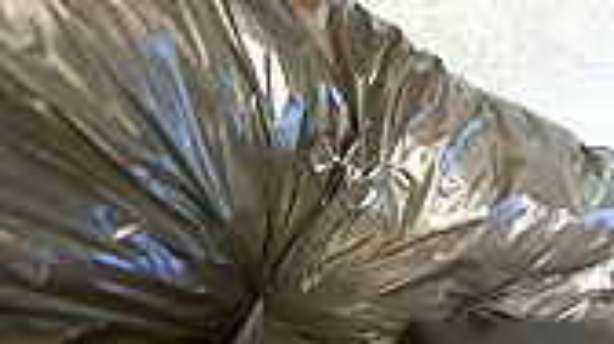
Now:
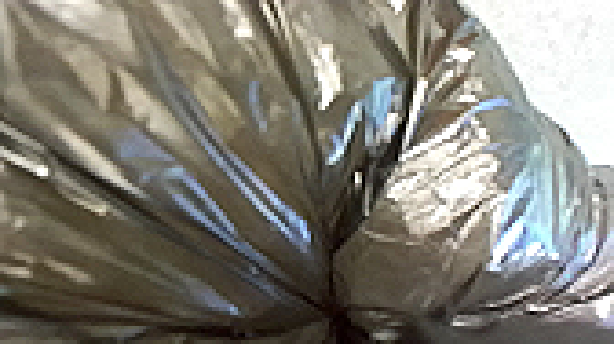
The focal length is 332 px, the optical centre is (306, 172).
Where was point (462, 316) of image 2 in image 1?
out of view
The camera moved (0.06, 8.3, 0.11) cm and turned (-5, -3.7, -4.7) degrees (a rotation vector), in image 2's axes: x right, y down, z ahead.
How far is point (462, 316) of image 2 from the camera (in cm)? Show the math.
Match in image 1: out of view, so can't triangulate
Depth by eye ≈ 12.6 cm
